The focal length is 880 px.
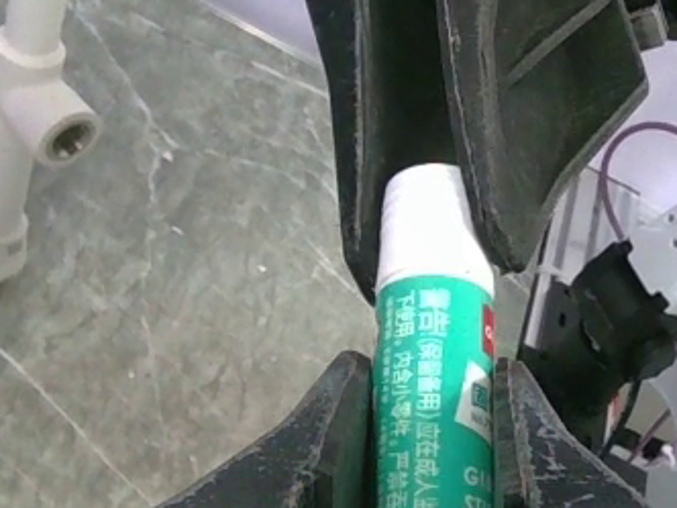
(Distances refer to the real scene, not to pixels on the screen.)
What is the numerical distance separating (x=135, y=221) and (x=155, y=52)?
0.197m

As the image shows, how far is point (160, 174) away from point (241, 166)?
0.068m

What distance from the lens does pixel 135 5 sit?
82.3 cm

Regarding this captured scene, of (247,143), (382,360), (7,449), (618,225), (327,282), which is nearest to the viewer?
(382,360)

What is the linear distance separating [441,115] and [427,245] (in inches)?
1.89

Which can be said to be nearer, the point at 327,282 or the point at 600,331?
the point at 600,331

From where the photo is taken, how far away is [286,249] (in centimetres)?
69.9

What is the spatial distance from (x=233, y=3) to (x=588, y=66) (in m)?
0.776

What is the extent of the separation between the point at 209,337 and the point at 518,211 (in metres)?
0.494

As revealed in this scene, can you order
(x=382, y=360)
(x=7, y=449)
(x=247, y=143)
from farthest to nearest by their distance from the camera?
(x=247, y=143) > (x=7, y=449) > (x=382, y=360)

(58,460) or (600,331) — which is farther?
(600,331)

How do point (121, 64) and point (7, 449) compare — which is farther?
point (121, 64)

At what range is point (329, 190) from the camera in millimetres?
756

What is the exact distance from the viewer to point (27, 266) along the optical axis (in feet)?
2.018

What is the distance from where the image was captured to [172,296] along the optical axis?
2.088 feet

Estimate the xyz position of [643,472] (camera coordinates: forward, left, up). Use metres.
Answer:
(0.667, -0.242, -0.173)

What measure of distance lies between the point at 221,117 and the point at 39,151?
11.99 inches

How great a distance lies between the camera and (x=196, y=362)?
609 mm

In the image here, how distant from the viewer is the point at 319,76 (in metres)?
0.851

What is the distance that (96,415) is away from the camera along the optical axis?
1.850 ft

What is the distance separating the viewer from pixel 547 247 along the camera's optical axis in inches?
31.73

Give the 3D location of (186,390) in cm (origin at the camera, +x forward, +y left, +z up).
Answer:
(59.4, 9.6, -8.9)

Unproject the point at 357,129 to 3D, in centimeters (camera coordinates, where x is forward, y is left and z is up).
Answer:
(16.2, -0.4, 2.3)
